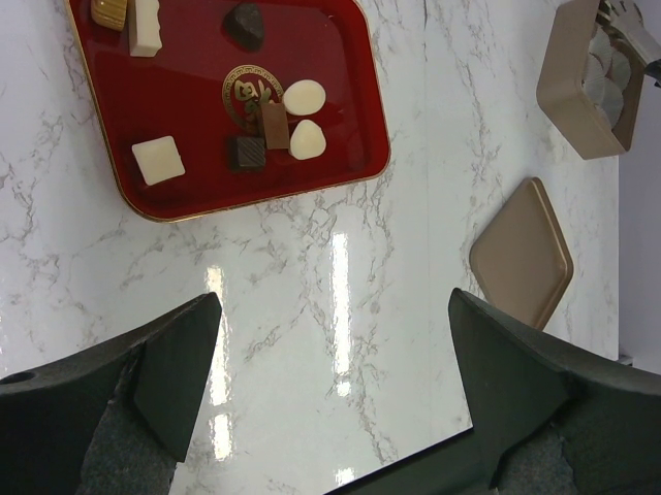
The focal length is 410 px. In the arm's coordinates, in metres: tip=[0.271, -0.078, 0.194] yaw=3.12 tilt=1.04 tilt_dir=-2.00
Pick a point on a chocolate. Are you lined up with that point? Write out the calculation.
Chocolate: at (272, 113)
Spot straight below the gripper: (196, 281)
Gap right in the image ≈ 0.051 m
Gap up in the image ≈ 0.130 m
Image right, in the arm's axes = (cos(yaw), sin(yaw)) = (cos(3.12), sin(3.12)) = (-1.000, 0.022)
Image up, in the arm's axes = (-sin(yaw), cos(yaw)) = (-0.022, -1.000)
Move = gap right × image right + gap up × image up = 0.051 × (-1.000, 0.022) + 0.130 × (-0.022, -1.000) = (-0.054, -0.129) m
Goal = tip + move = (0.271, -0.078) + (-0.054, -0.129) = (0.217, -0.207) m
Distance to move = √((-0.054)² + (-0.129)²) = 0.140 m
Lined up (within 0.02 m)? 0.140 ≥ 0.02, so no
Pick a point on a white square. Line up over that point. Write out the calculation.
White square: at (159, 160)
Spot straight below the gripper: (196, 281)
Gap right in the image ≈ -0.032 m
Gap up in the image ≈ 0.082 m
Image right, in the arm's axes = (cos(yaw), sin(yaw)) = (cos(3.12), sin(3.12)) = (-1.000, 0.022)
Image up, in the arm's axes = (-sin(yaw), cos(yaw)) = (-0.022, -1.000)
Move = gap right × image right + gap up × image up = -0.032 × (-1.000, 0.022) + 0.082 × (-0.022, -1.000) = (0.030, -0.083) m
Goal = tip + move = (0.271, -0.078) + (0.030, -0.083) = (0.301, -0.161) m
Distance to move = √(0.030² + (-0.083)²) = 0.088 m
Lined up already (within 0.02 m)? 0.088 ≥ 0.02, so no
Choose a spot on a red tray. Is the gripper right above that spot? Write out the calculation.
Red tray: at (180, 93)
Spot straight below the gripper: (196, 281)
Gap right in the image ≈ -0.015 m
Gap up in the image ≈ 0.138 m
Image right, in the arm's axes = (cos(yaw), sin(yaw)) = (cos(3.12), sin(3.12)) = (-1.000, 0.022)
Image up, in the arm's axes = (-sin(yaw), cos(yaw)) = (-0.022, -1.000)
Move = gap right × image right + gap up × image up = -0.015 × (-1.000, 0.022) + 0.138 × (-0.022, -1.000) = (0.012, -0.138) m
Goal = tip + move = (0.271, -0.078) + (0.012, -0.138) = (0.283, -0.216) m
Distance to move = √(0.012² + (-0.138)²) = 0.139 m
Lined up (within 0.02 m)? 0.139 ≥ 0.02, so no
